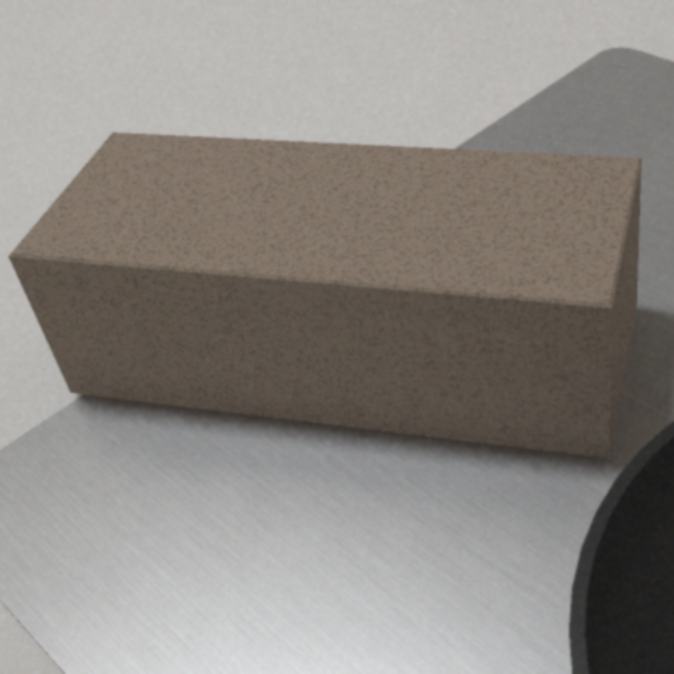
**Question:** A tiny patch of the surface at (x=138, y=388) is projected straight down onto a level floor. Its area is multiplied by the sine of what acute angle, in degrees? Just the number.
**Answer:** 0

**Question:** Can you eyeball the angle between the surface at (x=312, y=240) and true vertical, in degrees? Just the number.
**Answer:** 90

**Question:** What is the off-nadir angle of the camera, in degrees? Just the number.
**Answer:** 49

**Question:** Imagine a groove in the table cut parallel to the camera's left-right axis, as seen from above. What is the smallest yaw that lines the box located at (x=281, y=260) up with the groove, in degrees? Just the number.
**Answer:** 18

